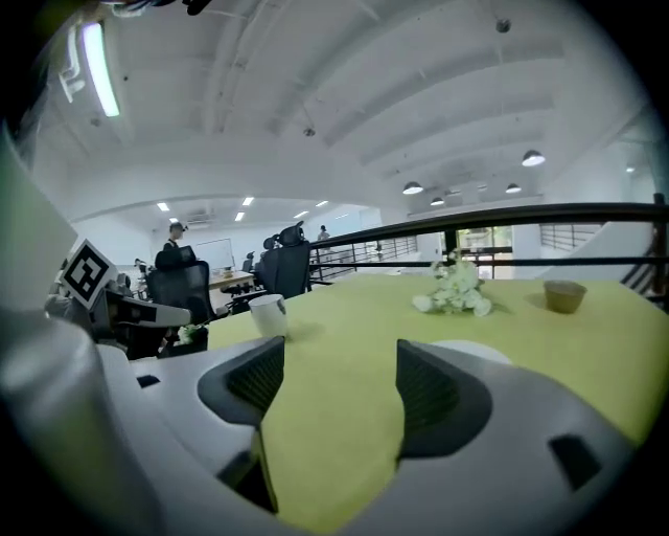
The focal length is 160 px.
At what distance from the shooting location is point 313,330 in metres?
0.352

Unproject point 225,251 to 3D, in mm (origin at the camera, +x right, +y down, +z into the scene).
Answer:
(-3411, -380, 4277)

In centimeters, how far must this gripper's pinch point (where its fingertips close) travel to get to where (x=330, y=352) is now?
18.9

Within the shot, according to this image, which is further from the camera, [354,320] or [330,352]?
[354,320]

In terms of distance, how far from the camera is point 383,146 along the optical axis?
3.724 meters

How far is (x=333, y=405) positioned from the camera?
153 millimetres

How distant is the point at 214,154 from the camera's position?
2.094 metres

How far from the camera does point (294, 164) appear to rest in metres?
3.150

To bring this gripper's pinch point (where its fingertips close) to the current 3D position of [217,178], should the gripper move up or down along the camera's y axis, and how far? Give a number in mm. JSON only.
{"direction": "up", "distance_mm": 1568}

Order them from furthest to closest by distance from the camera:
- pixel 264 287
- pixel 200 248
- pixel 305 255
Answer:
pixel 200 248 > pixel 264 287 > pixel 305 255

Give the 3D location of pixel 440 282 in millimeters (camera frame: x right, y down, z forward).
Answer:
(253, 44, 341)

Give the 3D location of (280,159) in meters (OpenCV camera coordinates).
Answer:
(-1.187, -2.241, 2.926)

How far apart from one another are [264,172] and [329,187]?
1.672m

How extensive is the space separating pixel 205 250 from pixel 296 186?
11.069 ft

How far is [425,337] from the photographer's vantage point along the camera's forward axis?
0.252 metres

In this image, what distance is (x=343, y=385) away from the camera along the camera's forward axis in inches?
7.25

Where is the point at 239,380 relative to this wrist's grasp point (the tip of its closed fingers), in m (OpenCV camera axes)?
(-0.033, -0.005, -0.056)

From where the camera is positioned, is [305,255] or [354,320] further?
[305,255]

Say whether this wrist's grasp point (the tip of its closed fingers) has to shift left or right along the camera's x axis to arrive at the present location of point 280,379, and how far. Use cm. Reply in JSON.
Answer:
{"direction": "left", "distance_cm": 2.6}

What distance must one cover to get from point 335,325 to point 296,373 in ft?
0.529

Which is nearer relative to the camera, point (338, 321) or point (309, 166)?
point (338, 321)

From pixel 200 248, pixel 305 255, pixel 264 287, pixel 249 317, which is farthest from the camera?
pixel 200 248

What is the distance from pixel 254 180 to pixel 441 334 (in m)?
3.457

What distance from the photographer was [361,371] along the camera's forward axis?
0.679 ft

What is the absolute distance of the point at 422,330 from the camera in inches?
10.86

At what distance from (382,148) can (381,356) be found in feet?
16.716

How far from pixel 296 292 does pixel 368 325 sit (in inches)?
30.52
